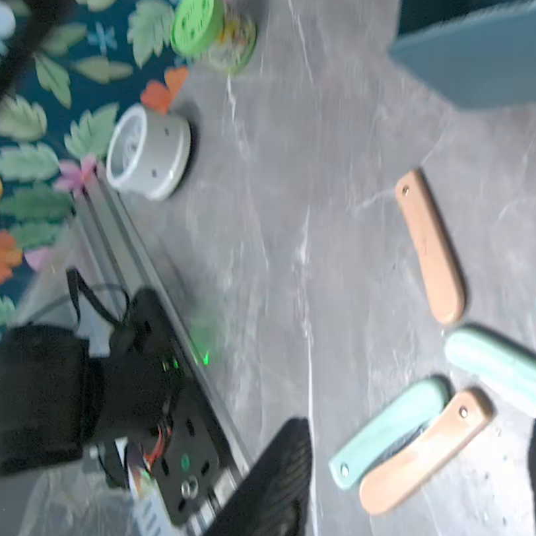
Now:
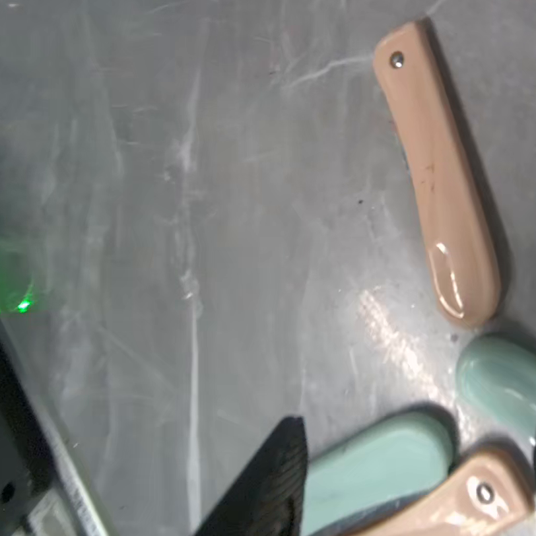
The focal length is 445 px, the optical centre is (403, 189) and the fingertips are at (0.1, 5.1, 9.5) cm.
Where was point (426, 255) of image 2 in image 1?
[426, 290]
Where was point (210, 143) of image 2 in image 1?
[315, 246]
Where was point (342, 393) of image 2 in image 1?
[389, 376]
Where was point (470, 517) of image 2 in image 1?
[458, 427]
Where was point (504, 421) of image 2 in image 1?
[471, 371]
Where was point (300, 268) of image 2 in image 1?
[364, 308]
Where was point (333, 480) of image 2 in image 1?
[385, 422]
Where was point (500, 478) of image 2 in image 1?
[470, 402]
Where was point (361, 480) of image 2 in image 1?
[400, 419]
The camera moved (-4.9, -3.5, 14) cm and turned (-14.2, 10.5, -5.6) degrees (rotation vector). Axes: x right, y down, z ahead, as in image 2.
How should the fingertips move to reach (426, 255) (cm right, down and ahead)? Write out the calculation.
In image 1: (426, 290)
Lens distortion: small
Without the rotation = (426, 290) rotated by (14.2, -10.5, 5.6) degrees = (340, 176)
Shift in x = 340 - 426 = -86 px
Pixels from centre = 340 - 403 = -63 px
Depth = (focal length · move right - pixels from centre · move ahead) / shift = (445 · (-4.9) - (-63) · 14) / (-86) = (-2180.5 - (-882)) / (-86) = -1298.5 / (-86) = 15.1 cm
Right of the camera = (x - centre x) · depth / focal length = (426 - 403) · 15.1 / 445 = 0.8 cm
Down from the camera = (y - centre y) · depth / focal length = (255 - 189) · 15.1 / 445 = 2.2 cm
Offset = (right, down, depth) - fingertips = (0.8, 2.2, 15.1) - (0.1, 5.1, 9.5) = (0.7, -2.9, 5.6) cm
Is that point where the fingertips would close? no
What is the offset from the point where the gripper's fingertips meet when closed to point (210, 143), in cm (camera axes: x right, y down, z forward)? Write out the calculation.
In image 1: (315, 246)
Lens distortion: small, but non-square pixels can throw off triangulation
Depth by eye ≈ 19.4 cm
Right of the camera = (x - centre x) · depth / focal length = (210 - 403) · 19.4 / 445 = -8.4 cm
Down from the camera = (y - centre y) · depth / focal length = (143 - 189) · 19.4 / 445 = -2.0 cm
Offset = (right, down, depth) - fingertips = (-8.4, -2.0, 19.4) - (0.1, 5.1, 9.5) = (-8.5, -7.1, 9.9) cm
Is that point where the fingertips would close? no
